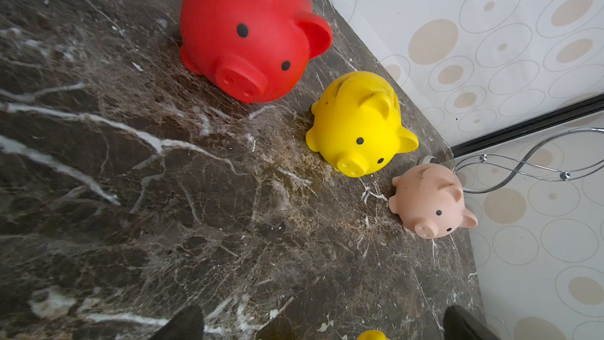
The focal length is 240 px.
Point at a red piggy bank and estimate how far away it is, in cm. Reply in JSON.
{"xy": [253, 33], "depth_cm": 16.1}
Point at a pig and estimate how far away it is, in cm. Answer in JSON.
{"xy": [356, 134], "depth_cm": 24.4}
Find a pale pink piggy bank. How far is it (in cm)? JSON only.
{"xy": [428, 204], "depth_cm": 35.3}
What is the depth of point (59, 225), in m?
0.133
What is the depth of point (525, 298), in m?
0.648
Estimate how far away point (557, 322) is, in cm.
59.4
